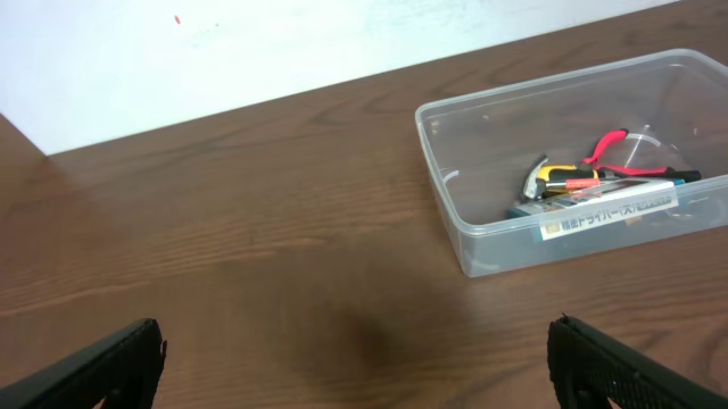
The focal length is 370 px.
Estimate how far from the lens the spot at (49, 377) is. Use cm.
6.1 cm
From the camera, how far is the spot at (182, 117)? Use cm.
67.4 cm
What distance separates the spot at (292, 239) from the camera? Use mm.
451 mm
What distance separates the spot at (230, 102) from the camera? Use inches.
26.1 in
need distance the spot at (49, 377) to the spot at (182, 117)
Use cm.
70.1 cm
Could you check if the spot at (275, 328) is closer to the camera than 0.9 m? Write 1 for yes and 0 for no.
1
